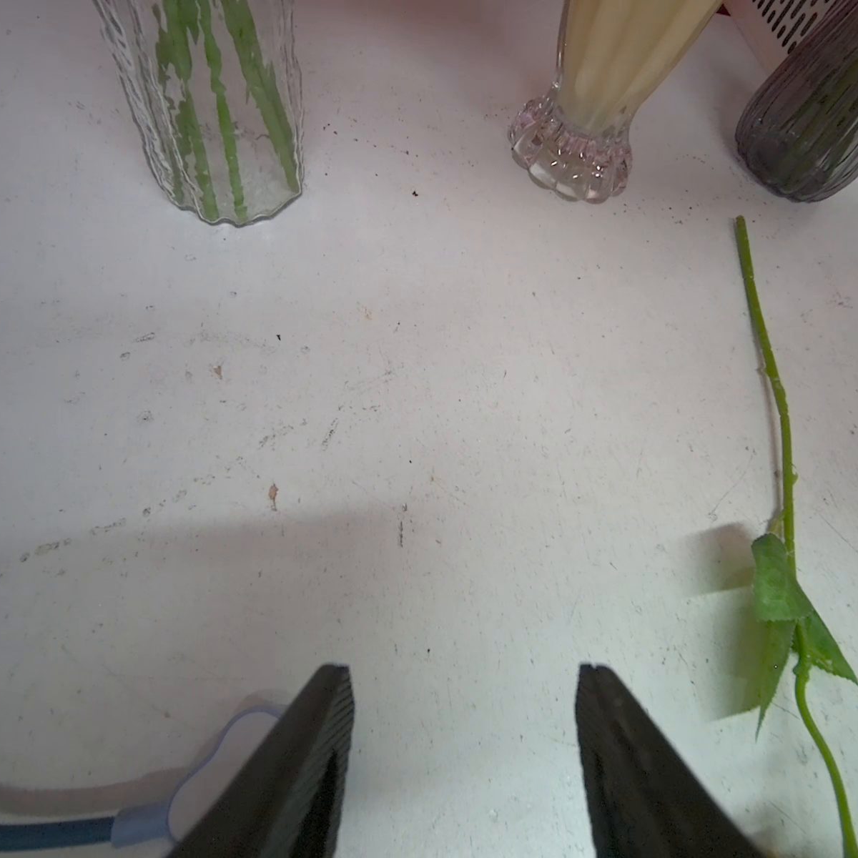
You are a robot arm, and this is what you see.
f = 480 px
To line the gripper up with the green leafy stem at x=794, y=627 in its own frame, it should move 148 millimeters right and 85 millimeters down.
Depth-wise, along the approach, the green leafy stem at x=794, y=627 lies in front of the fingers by 89 millimeters.
